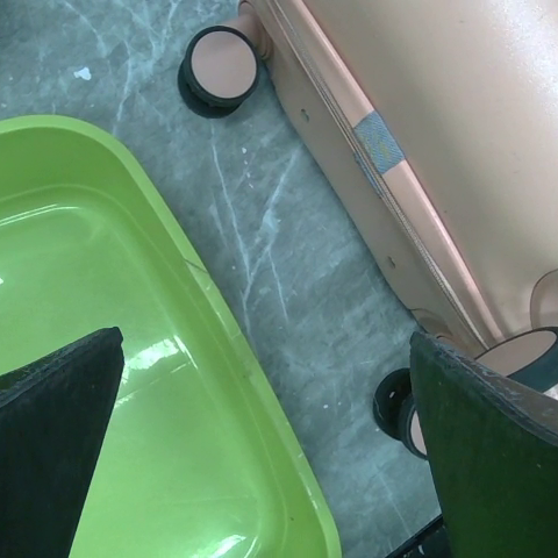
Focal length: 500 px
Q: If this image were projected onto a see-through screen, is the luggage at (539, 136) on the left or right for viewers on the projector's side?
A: right
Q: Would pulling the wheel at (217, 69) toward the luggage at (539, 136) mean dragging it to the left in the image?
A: no
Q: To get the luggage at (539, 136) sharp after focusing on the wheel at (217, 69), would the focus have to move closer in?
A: yes
